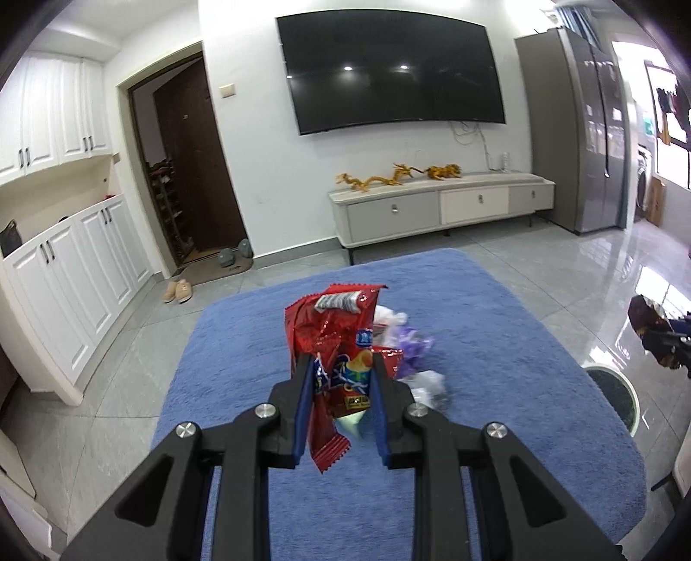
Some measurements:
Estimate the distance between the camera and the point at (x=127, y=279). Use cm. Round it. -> 160 cm
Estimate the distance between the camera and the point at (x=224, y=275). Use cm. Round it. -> 186 cm
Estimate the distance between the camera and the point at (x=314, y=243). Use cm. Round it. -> 179 cm
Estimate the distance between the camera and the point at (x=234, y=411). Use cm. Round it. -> 30 cm
